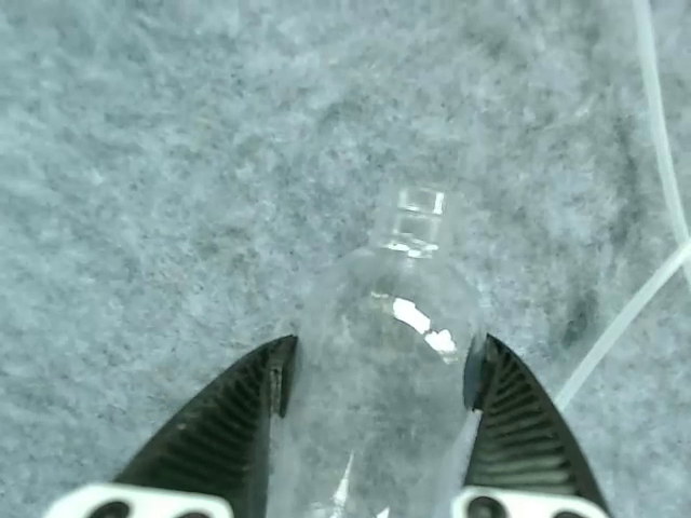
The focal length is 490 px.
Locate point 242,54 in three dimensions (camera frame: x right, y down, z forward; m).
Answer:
(-0.028, -0.049, 0.116)

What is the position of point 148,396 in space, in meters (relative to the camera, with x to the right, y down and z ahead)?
(-0.055, 0.036, 0.128)

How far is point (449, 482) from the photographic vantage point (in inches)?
5.22

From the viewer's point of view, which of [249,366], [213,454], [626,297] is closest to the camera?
[213,454]

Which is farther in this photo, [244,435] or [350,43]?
[350,43]

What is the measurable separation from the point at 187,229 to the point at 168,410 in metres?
0.05

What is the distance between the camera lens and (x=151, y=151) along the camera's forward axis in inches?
4.66

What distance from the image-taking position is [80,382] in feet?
0.41

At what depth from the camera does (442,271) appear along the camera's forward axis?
12.3 centimetres

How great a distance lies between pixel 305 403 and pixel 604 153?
3.89 inches

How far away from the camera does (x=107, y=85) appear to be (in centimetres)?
11.6

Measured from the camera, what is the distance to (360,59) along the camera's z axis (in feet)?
0.39

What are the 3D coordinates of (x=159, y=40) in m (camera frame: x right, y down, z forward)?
(-0.047, -0.052, 0.115)

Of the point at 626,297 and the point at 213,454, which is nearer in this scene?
the point at 213,454

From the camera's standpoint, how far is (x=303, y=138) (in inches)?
4.72

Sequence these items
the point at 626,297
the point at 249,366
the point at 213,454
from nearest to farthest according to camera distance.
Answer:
the point at 213,454
the point at 249,366
the point at 626,297

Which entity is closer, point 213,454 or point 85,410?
point 213,454

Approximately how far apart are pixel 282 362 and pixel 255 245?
3.1cm

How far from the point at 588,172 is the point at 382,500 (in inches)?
4.04

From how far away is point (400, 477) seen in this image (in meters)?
0.13

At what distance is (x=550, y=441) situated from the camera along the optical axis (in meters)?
0.09

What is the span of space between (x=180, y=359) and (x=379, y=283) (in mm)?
56

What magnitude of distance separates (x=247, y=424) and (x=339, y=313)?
35 millimetres
